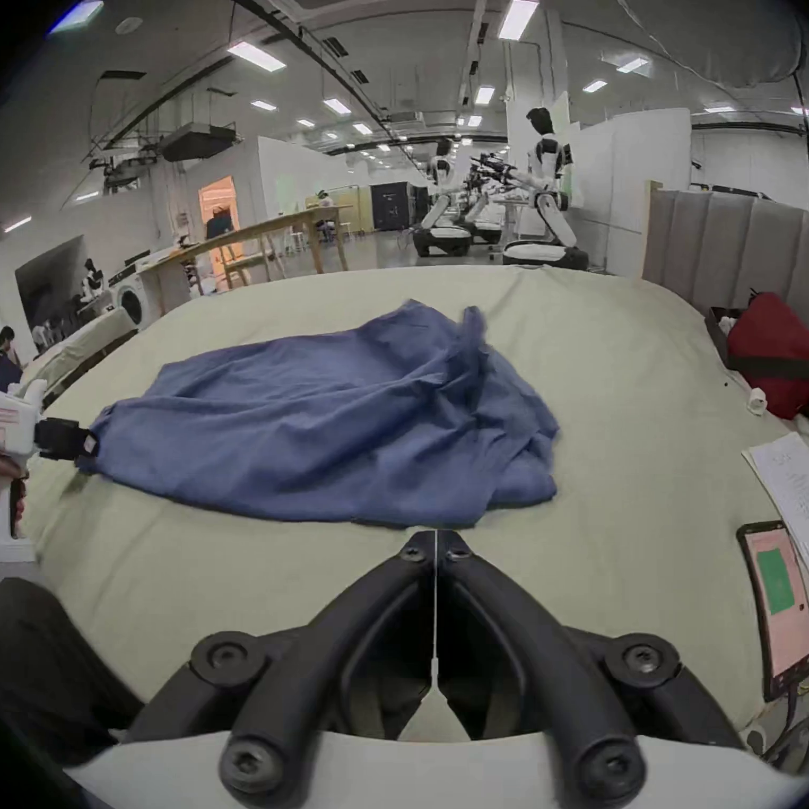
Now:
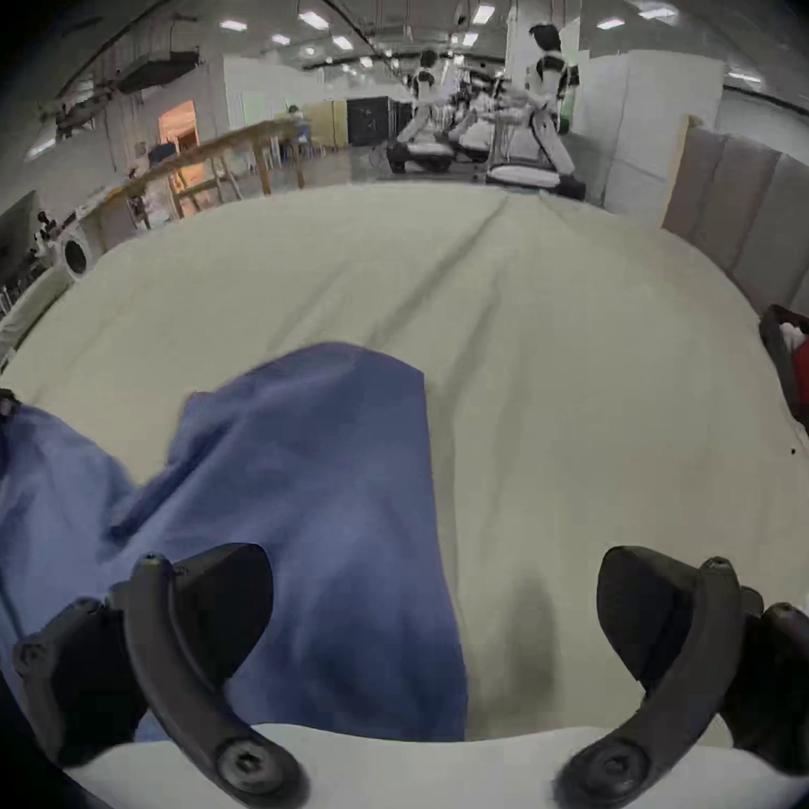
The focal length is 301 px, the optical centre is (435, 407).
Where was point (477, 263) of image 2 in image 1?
[510, 312]
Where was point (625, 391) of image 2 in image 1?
[594, 357]
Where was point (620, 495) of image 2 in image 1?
[593, 388]
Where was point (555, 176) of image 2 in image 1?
[561, 249]
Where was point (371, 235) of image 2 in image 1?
[442, 300]
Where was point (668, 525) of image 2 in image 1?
[622, 399]
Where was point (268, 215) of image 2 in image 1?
[356, 285]
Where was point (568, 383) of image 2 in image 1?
[563, 355]
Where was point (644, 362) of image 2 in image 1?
[606, 347]
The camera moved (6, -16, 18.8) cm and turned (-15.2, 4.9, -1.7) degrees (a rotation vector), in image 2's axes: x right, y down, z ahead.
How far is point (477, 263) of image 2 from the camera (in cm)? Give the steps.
In image 1: (510, 312)
Lens distortion: too large to triangulate
Depth ~ 30.6 cm
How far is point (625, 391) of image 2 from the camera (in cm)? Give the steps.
In image 1: (594, 357)
Lens distortion: too large to triangulate
Depth ~ 19.9 cm
